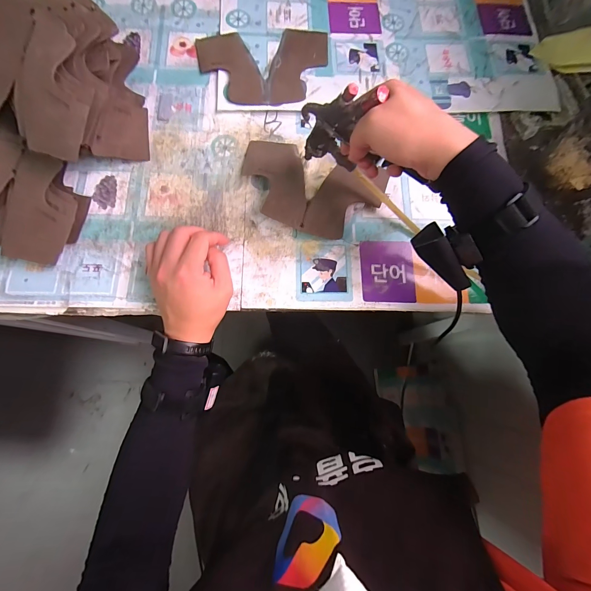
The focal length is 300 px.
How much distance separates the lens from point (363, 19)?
20.13 inches

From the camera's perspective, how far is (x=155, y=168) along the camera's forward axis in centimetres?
43.0

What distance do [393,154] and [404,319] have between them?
0.900 metres

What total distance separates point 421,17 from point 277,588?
0.793 m

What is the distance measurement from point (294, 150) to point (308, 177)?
0.054m

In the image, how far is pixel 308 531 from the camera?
10.55 inches

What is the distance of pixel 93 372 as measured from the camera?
3.537 ft

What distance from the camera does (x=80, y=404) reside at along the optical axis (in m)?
1.045

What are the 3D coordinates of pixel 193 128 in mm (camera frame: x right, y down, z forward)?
(-150, -246, 450)

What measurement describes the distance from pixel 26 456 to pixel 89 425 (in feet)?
1.572

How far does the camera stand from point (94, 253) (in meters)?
0.395

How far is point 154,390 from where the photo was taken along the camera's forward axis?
0.338 m

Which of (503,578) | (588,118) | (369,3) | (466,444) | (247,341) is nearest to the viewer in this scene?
(503,578)

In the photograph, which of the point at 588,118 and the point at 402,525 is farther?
the point at 588,118

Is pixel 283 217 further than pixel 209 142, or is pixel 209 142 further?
pixel 209 142

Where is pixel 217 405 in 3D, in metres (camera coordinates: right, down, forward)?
(-0.158, 0.224, 0.618)

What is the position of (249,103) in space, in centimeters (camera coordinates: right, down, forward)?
(-6.9, -28.8, 45.7)

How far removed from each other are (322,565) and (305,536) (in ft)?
0.092

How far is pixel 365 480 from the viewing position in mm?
312

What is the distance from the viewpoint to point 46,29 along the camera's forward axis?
360 millimetres

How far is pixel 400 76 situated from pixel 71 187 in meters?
0.519

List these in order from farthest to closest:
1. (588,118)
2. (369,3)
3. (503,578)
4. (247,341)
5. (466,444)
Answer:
(247,341) > (466,444) > (369,3) > (588,118) > (503,578)
